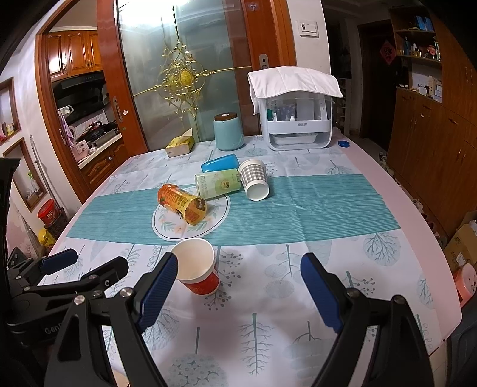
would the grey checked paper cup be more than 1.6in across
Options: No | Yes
Yes
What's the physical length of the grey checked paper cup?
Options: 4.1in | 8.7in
4.1in
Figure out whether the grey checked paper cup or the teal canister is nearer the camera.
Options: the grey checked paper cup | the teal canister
the grey checked paper cup
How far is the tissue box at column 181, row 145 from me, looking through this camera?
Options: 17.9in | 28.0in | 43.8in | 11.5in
28.0in
